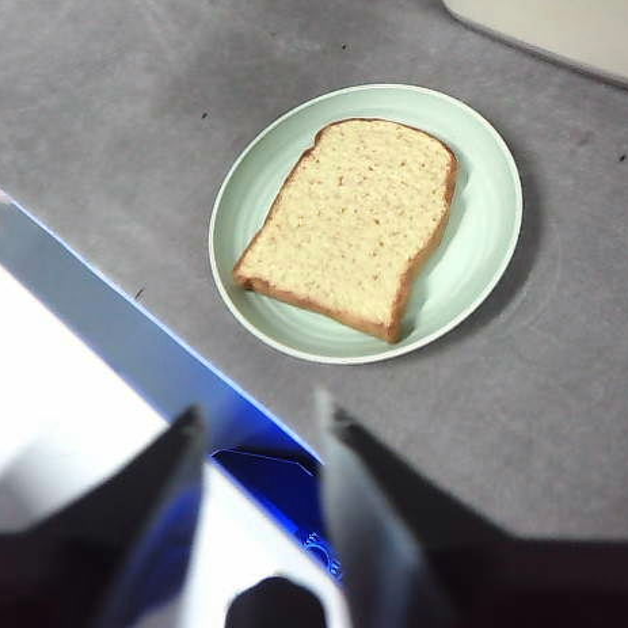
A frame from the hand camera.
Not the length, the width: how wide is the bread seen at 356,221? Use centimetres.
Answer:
Best guess: 11.0 centimetres.
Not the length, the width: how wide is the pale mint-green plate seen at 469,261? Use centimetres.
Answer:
Best guess: 19.6 centimetres.
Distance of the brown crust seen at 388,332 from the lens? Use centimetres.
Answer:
It's roughly 35.4 centimetres from the lens.
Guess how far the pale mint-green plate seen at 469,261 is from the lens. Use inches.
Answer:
14.7 inches or so.
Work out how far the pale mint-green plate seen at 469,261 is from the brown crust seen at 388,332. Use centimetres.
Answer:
It's about 7.2 centimetres.
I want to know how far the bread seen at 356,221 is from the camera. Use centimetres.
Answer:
38.5 centimetres, roughly.
